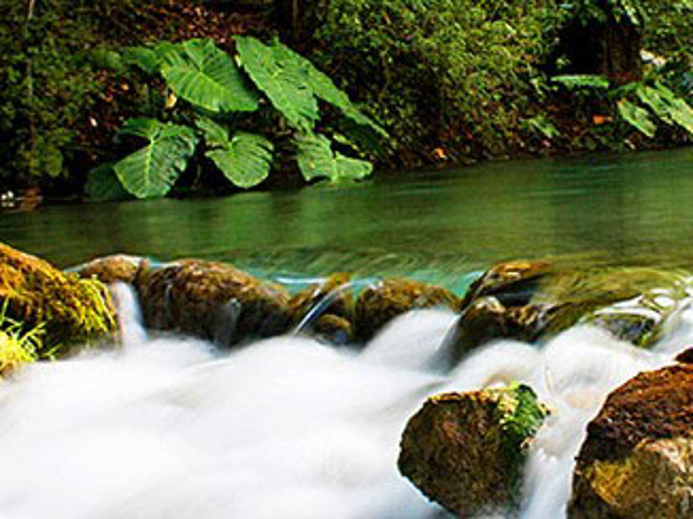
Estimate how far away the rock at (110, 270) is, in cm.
467.2
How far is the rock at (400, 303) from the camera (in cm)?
395.8
